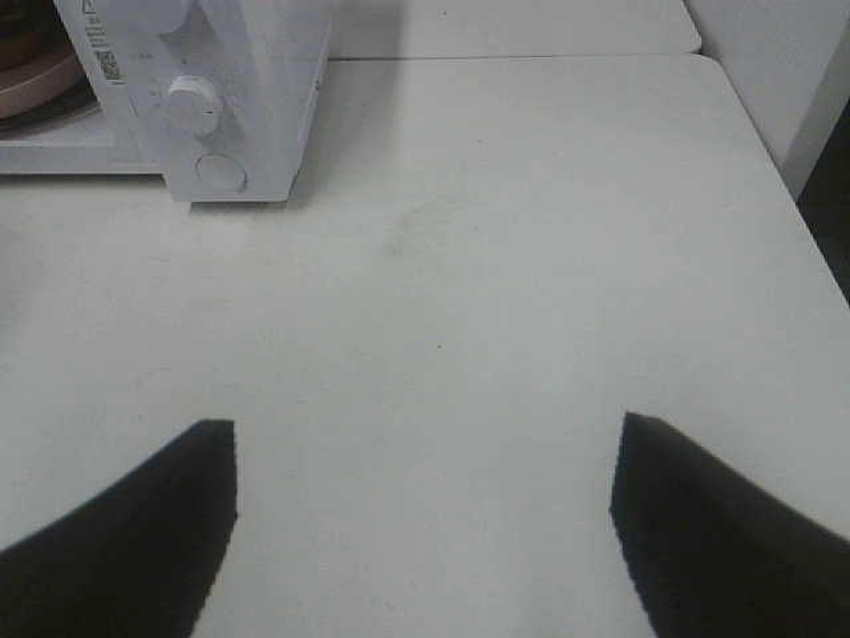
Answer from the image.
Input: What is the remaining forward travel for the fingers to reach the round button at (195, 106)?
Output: The approach depth from the fingertips to the round button at (195, 106) is about 36.3 cm.
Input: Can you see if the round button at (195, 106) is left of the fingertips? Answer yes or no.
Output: Yes.
